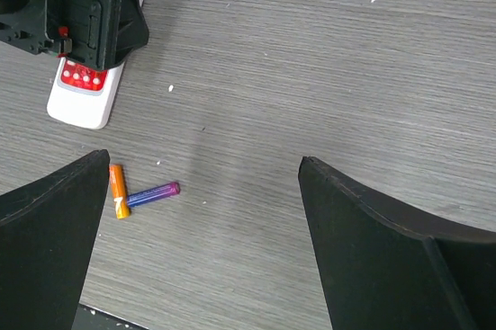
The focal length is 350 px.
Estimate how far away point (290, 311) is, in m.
0.253
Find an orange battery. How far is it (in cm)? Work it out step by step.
Location: (116, 176)
Endpoints: (113, 164), (124, 217)
Span in pixels = sqrt((124 - 113)**2 + (217 - 164)**2) = 54 px
Real span ~ 4.3 cm
Depth = focal length * real span / span in pixels = 350 * 4.3 / 54 = 27.9 cm
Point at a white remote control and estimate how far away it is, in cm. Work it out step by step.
Location: (80, 102)
Endpoints: (54, 81), (114, 99)
Span in pixels = sqrt((114 - 54)**2 + (99 - 81)**2) = 63 px
Real span ~ 5.4 cm
Depth = focal length * real span / span in pixels = 350 * 5.4 / 63 = 30.0 cm
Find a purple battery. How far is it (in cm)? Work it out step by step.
Location: (165, 191)
Endpoints: (127, 202), (179, 187)
Span in pixels = sqrt((179 - 127)**2 + (202 - 187)**2) = 54 px
Real span ~ 4.5 cm
Depth = focal length * real span / span in pixels = 350 * 4.5 / 54 = 29.2 cm
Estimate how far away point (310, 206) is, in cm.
13.4
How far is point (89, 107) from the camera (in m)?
0.287
